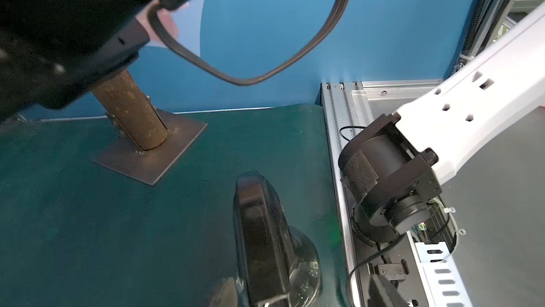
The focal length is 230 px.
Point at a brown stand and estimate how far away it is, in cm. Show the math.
Pixel: (159, 134)
Edge pixels: (108, 167), (151, 104)
Apparent size = √((151 − 108)² + (167 − 104)²) = 76 px
Actual size ≈ 12.0 cm
Depth = focal length × actual size / apparent size = 230 × 12.0 / 76 = 36.3 cm
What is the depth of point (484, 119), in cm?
17.5
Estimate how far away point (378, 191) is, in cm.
18.8
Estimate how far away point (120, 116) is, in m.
0.332
